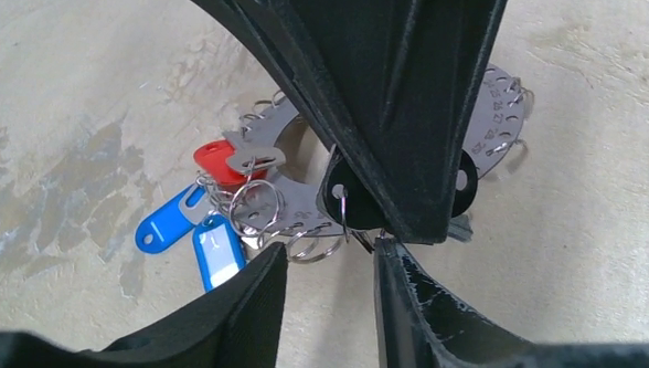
Say which is more distant from the camera: the surface at (x=214, y=118) or the surface at (x=566, y=189).

the surface at (x=214, y=118)

When you look at this picture and think about how far things are from the camera, which would you say is nearer, the surface at (x=401, y=314) or the surface at (x=32, y=273)?

the surface at (x=401, y=314)

Give the depth of the surface at (x=528, y=265) relative to the camera. Use millimeters. Roughly is fine.

201mm

